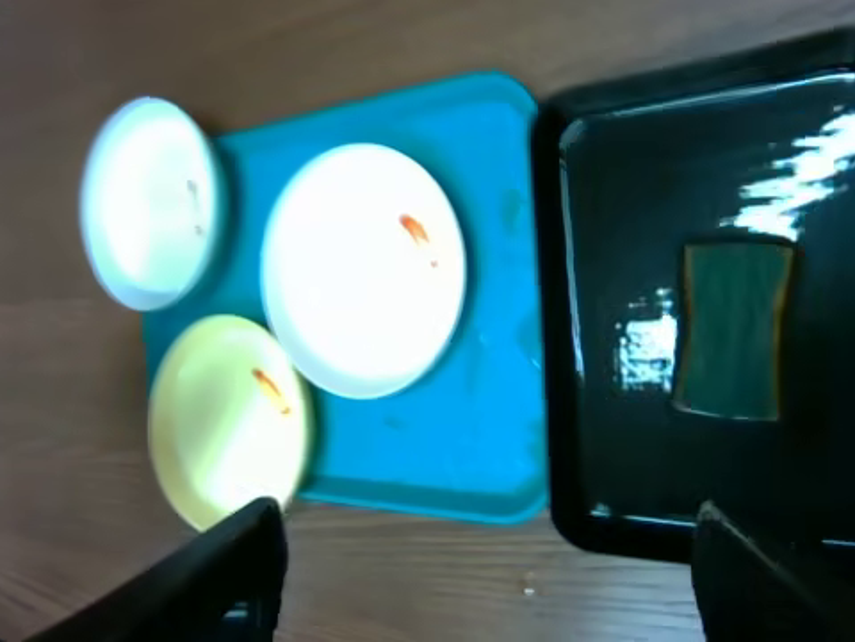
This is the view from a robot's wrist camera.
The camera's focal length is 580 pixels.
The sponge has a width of 5.1 centimetres.
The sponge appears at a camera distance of 31.1 centimetres.
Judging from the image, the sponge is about 10.0 centimetres long.
